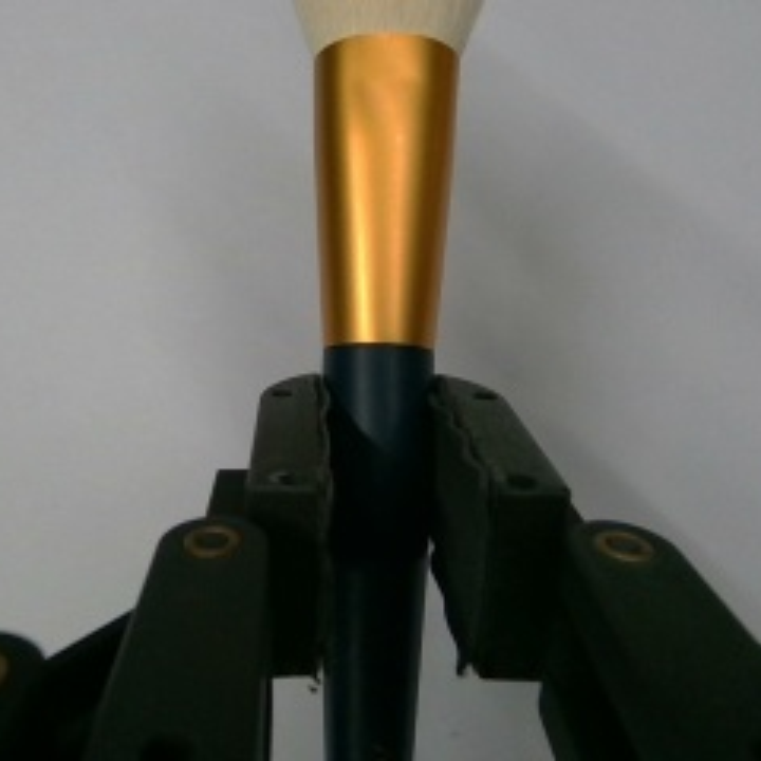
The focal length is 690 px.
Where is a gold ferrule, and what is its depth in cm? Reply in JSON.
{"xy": [385, 71], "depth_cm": 8.6}
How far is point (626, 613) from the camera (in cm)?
5.7
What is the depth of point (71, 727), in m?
0.058
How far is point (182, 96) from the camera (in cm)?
19.2
